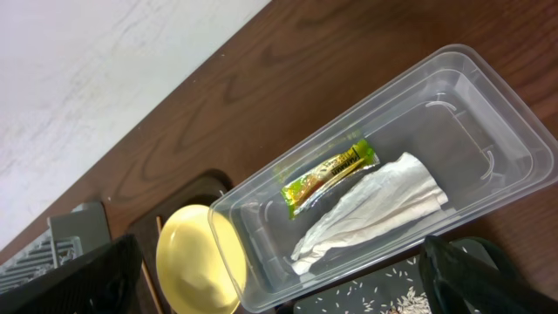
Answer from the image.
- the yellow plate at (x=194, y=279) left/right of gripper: left
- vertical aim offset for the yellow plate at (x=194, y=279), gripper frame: down by 31.4 centimeters
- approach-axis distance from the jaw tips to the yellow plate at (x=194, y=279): 27.1 centimeters
